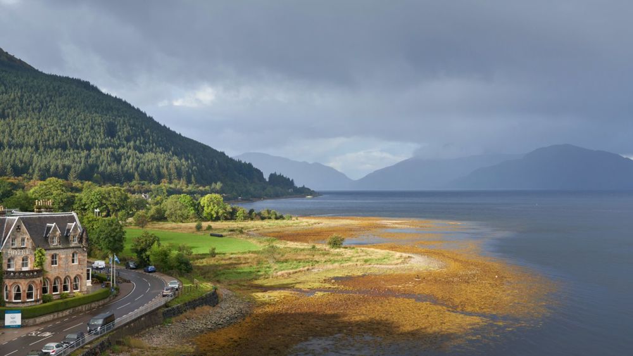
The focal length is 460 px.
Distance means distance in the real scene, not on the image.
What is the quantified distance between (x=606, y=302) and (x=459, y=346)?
109ft

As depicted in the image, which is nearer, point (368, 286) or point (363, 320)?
point (363, 320)

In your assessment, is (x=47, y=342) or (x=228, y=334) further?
(x=228, y=334)

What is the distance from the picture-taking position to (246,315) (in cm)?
6203

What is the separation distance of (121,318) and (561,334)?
5045cm

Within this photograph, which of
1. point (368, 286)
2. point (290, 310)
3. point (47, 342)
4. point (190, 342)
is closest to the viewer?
point (47, 342)

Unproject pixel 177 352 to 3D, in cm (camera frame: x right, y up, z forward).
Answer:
(-1439, -1806, 4778)

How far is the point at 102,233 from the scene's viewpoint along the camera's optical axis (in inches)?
3009

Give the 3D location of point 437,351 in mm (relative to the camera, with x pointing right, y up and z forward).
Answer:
(12813, -18367, 48781)

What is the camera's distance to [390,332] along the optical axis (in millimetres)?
54781

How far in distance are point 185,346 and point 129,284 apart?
2562 cm

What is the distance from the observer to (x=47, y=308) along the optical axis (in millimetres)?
51406

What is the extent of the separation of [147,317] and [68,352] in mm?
12608

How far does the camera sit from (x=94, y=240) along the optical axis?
78.4 m

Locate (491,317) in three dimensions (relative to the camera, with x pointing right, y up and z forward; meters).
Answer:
(22.83, -18.20, 60.19)

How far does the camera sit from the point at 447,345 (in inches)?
1986

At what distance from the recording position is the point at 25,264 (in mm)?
54781

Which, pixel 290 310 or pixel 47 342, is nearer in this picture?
pixel 47 342

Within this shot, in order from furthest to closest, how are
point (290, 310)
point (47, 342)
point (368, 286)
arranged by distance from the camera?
point (368, 286) > point (290, 310) > point (47, 342)

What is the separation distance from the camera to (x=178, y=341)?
51625 mm

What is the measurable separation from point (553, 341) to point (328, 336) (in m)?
25.5

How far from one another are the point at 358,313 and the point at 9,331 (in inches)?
1587

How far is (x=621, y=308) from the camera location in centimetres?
6569
